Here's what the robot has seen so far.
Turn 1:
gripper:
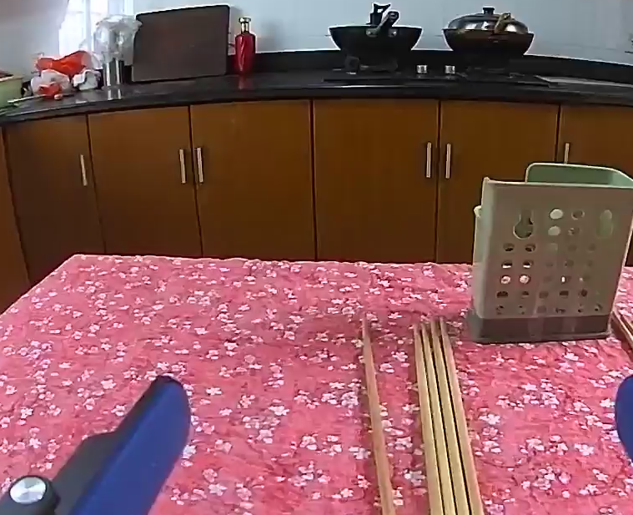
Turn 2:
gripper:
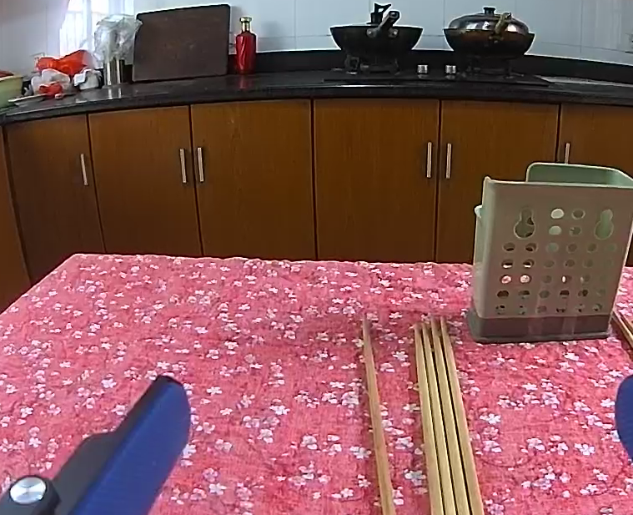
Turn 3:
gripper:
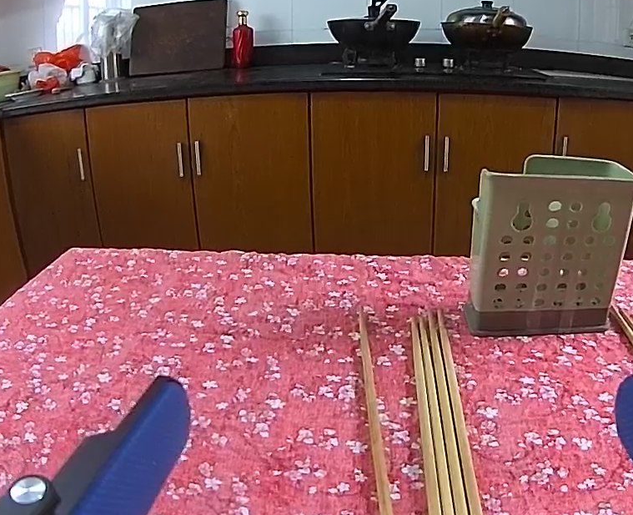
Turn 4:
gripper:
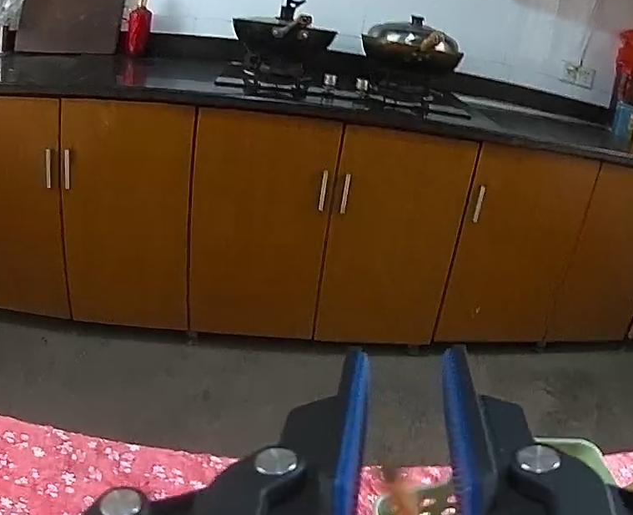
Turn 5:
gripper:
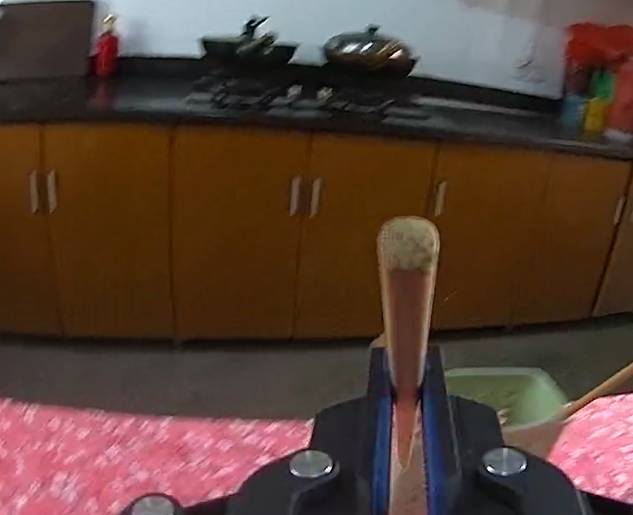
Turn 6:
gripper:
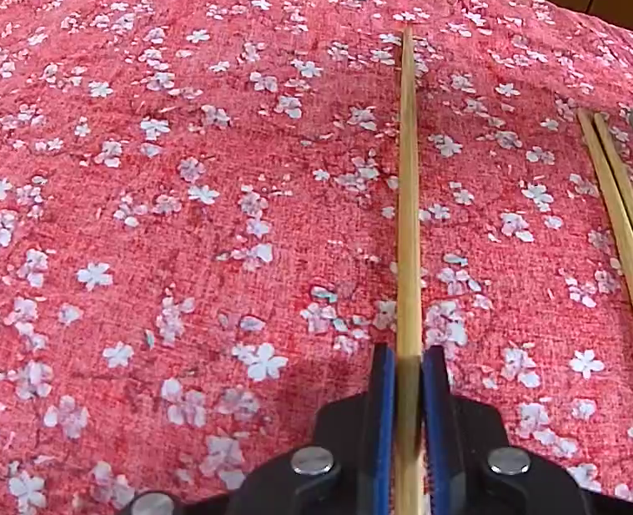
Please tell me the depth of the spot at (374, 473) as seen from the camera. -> ~8 centimeters.
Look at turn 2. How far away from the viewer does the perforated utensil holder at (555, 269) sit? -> ~39 centimeters.
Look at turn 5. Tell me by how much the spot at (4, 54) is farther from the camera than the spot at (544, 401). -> ~118 centimeters.
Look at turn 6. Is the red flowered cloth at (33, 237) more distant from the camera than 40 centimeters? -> Nope.
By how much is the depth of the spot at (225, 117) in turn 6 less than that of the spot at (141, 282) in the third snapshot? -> 35 centimeters.
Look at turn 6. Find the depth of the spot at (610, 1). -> ~113 centimeters.
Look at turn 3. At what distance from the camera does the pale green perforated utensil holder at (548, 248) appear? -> ~38 centimeters.
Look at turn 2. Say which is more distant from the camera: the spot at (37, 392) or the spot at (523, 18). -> The spot at (523, 18).
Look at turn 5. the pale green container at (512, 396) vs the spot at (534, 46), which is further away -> The spot at (534, 46).
